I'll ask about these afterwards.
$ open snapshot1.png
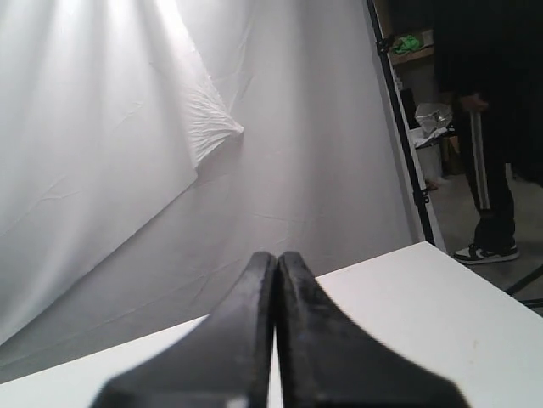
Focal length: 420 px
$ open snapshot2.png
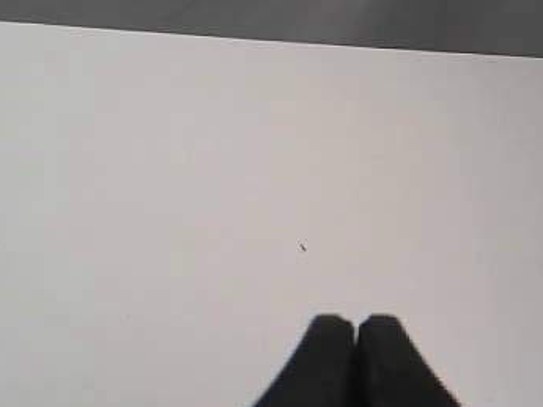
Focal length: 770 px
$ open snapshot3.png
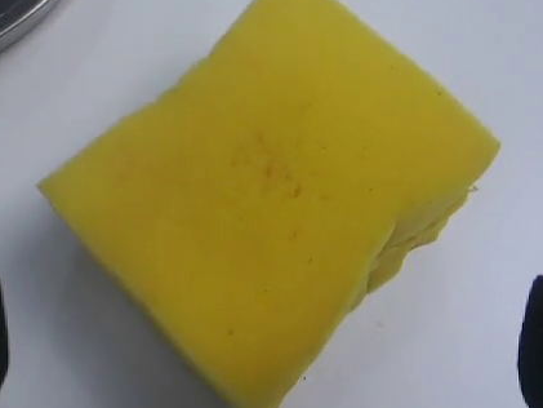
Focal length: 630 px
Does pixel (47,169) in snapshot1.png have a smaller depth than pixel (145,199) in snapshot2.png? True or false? false
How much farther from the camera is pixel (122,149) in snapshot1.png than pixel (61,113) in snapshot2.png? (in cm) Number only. 58.1
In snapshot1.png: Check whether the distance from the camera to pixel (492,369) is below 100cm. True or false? true
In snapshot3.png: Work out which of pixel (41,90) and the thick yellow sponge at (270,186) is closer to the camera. thick yellow sponge at (270,186)
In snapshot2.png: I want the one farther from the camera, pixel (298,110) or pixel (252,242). pixel (298,110)
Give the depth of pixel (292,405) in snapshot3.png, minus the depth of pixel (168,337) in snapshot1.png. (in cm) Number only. -44.1
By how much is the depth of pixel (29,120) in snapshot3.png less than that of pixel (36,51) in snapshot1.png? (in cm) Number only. 81.1
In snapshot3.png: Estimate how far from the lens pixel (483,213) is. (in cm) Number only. 26.6
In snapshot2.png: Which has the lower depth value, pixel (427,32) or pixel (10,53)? pixel (10,53)
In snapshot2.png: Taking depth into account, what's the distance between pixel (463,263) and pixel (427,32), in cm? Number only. 84.4
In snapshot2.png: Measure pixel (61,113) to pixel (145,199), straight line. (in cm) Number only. 12.6
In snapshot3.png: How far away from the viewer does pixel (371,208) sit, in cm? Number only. 19.3
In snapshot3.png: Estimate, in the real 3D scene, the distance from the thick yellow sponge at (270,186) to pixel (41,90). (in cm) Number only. 13.9
